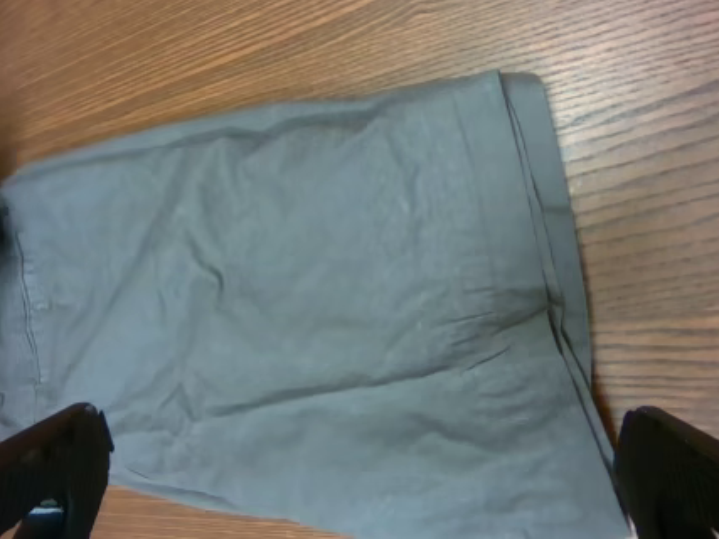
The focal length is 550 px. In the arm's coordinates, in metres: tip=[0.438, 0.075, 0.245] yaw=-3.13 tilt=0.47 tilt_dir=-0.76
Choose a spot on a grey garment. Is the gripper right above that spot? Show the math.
Grey garment: pixel (278, 277)
Going straight down, the gripper lands at: (504, 251)
Gap right in the image ≈ -0.154 m
Gap up in the image ≈ -0.027 m
Image right, in the arm's axes = (cos(yaw), sin(yaw)) = (cos(-3.13), sin(-3.13)) = (-1.000, -0.012)
Image up, in the arm's axes = (-sin(yaw), cos(yaw)) = (0.012, -1.000)
Move = gap right × image right + gap up × image up = -0.154 × (-1.000, -0.012) + (-0.027) × (0.012, -1.000) = (0.154, 0.029) m
New position = tip + move = (0.438, 0.075) + (0.154, 0.029) = (0.592, 0.104) m
Length of the move = √(0.154² + 0.029²) = 0.157 m
Lined up (within 0.02 m)? 0.157 ≥ 0.02, so no
